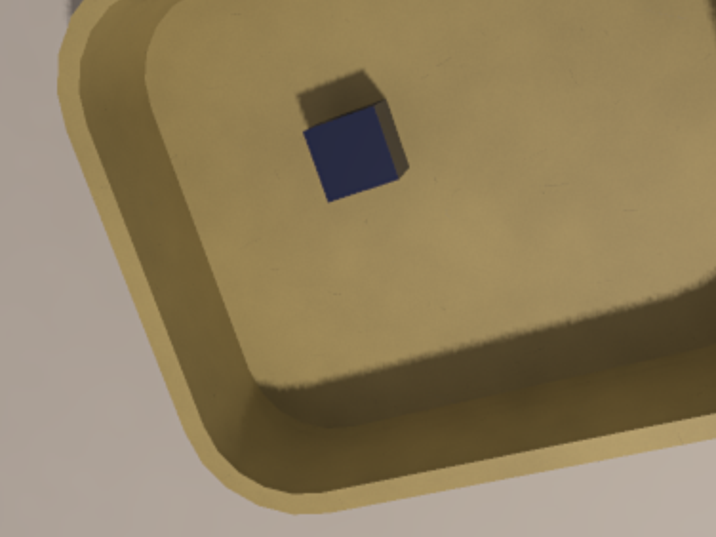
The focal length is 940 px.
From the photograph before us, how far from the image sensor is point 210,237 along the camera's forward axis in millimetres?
347

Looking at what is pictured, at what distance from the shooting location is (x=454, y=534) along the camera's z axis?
363 mm

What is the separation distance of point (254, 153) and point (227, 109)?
0.018m

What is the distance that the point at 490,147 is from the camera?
1.048 feet

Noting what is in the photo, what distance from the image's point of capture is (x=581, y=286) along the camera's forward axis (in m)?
0.326

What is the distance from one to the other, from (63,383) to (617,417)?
0.218 metres

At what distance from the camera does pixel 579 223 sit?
12.62 inches

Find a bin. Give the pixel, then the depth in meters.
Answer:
(539, 139), 0.316 meters

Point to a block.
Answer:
(357, 151)

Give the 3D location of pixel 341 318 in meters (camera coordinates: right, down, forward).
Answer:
(-0.006, 0.018, 0.345)

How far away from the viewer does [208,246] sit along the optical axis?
0.348 metres

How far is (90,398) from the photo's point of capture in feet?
1.243

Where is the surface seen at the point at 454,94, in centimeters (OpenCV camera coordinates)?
(3.2, -5.8, 31.7)

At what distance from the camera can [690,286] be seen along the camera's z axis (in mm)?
320
